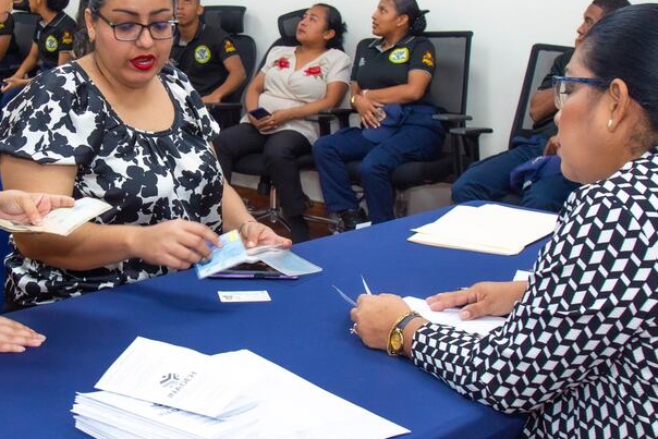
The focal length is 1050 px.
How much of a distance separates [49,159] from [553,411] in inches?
40.7

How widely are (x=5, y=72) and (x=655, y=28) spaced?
6039mm

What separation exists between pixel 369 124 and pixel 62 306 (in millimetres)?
3207

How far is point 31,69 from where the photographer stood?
6.76 m

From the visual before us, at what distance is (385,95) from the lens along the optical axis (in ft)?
15.8

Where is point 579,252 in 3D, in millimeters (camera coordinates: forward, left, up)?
(1313, -302, -40)

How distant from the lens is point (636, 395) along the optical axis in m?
1.33

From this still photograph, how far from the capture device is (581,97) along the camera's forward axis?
58.8 inches

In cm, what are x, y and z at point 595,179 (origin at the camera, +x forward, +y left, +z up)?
(154, -38, 6)

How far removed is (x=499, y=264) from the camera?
2109 millimetres

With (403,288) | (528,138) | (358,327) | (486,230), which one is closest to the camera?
(358,327)

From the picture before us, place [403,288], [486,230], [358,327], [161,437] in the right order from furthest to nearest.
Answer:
1. [486,230]
2. [403,288]
3. [358,327]
4. [161,437]

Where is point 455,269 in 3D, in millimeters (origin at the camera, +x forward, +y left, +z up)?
(2051, -241, -96)

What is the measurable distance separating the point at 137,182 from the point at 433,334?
773 millimetres

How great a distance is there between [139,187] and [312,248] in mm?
377

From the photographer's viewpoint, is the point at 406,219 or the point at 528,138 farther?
the point at 528,138

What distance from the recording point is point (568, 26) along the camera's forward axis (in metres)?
4.71

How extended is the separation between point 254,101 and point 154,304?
12.1 feet

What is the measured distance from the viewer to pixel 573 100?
1.51 meters

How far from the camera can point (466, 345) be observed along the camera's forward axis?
1.47 metres

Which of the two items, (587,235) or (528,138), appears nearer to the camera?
(587,235)

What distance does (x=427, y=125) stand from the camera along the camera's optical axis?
4.76 m

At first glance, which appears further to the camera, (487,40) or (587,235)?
(487,40)
